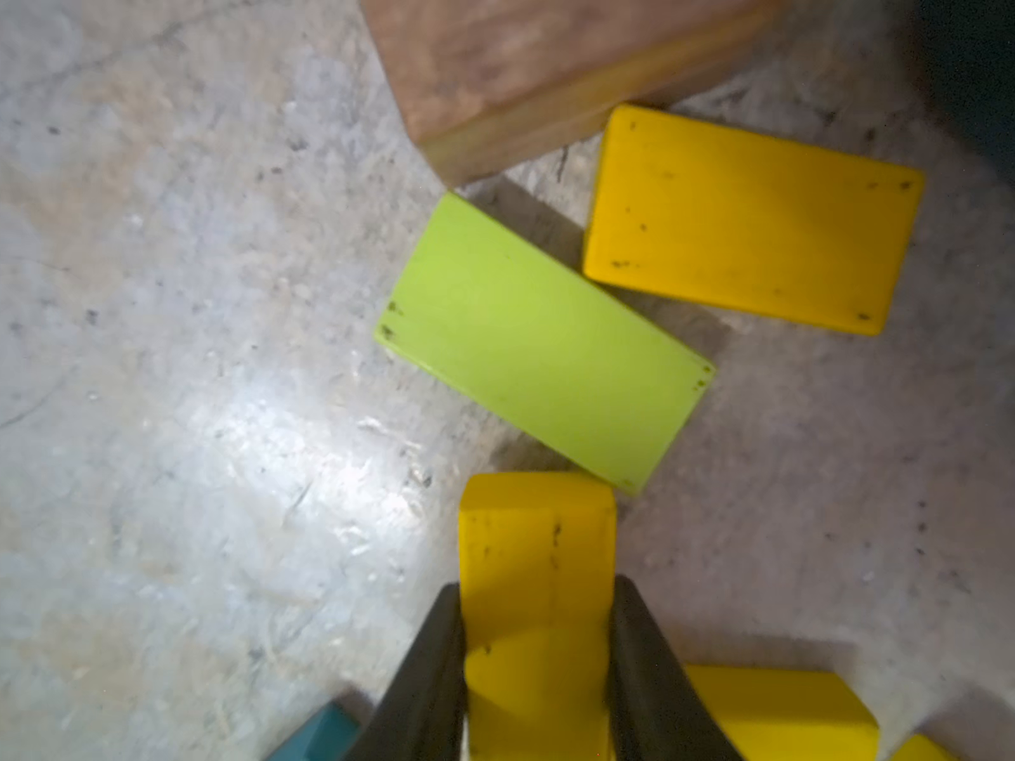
If this photo were rotated 90 degrees clockwise, would the lime-green brick at (544, 344) be below or above the flat yellow brick at (748, 219)?
Above
Viewed from the camera, which direction does the bare-wood block at (544, 71) move if it trades places with the flat yellow brick at (748, 219): left or right?
Right
If y coordinates were measured upward from the bottom edge of the photo, which of the yellow block at (535, 526) or the flat yellow brick at (748, 219) would have the larger y?
The flat yellow brick
